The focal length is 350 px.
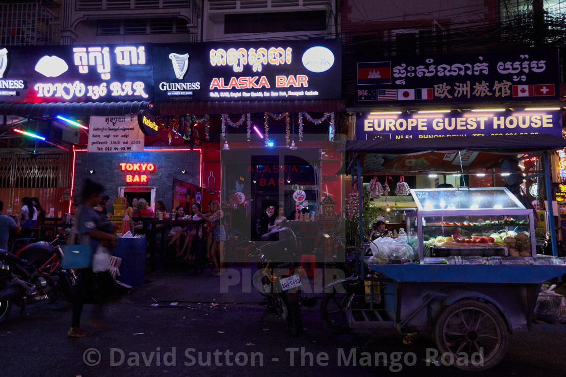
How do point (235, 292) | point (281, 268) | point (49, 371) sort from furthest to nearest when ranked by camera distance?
point (235, 292), point (281, 268), point (49, 371)

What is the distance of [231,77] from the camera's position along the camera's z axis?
10.1m

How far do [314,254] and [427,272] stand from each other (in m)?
5.32

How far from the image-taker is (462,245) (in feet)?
15.8

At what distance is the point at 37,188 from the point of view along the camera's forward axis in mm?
13945

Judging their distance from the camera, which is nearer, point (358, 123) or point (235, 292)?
point (235, 292)

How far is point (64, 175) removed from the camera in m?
14.1

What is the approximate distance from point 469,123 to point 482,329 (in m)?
6.76

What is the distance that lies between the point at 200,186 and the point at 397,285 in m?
10.7

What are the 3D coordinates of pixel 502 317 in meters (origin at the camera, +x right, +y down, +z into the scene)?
(2.62, 1.54, 4.14)

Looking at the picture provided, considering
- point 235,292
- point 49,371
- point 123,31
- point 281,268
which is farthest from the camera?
point 123,31

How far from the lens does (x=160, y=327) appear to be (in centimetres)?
550

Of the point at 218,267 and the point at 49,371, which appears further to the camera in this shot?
the point at 218,267

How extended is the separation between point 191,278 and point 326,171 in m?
6.74

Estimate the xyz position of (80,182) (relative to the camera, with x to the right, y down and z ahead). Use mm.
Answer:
(-8199, -225, 14047)

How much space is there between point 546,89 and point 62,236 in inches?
482

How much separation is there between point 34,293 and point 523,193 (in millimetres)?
8718

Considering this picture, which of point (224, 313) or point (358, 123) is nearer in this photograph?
point (224, 313)

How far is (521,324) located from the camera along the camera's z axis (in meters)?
4.22

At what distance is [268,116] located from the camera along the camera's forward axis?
1096 cm

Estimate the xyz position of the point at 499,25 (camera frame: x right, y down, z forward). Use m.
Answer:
(7.00, -5.27, 11.23)

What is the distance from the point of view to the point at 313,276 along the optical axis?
8906 millimetres

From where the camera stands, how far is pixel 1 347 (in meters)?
4.52
